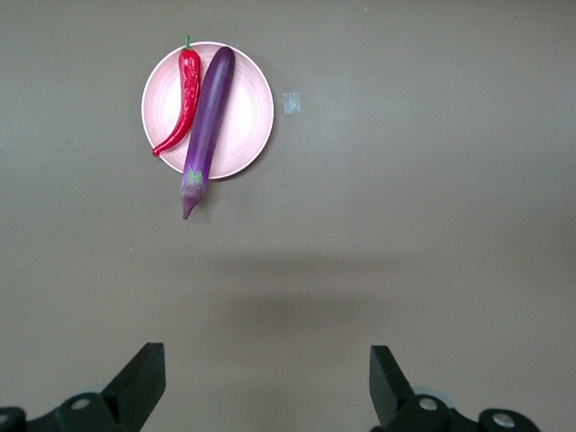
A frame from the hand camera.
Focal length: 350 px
A ruler laid along the eggplant would read about 25 cm.
The 3D distance between the pink plate at pixel column 247, row 126 and the chili pepper at pixel column 189, row 60 comes to 12 cm.
In camera coordinates, the chili pepper at pixel column 189, row 60 has a depth of 50 cm.
For the eggplant, the width is 4 cm.
A straight line from the eggplant at pixel column 214, row 90 to the small pale scrap at pixel column 291, row 98 would be 12 cm long.
The photo places the eggplant at a depth of 50 cm.
